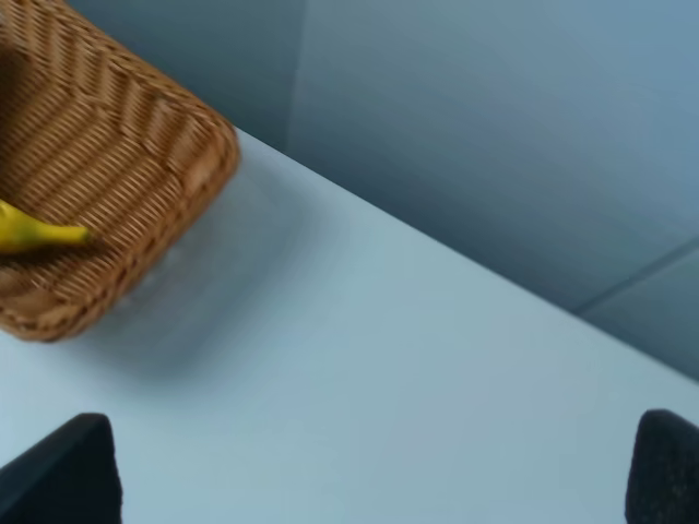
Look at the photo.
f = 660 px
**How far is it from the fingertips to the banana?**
about 42.4 cm

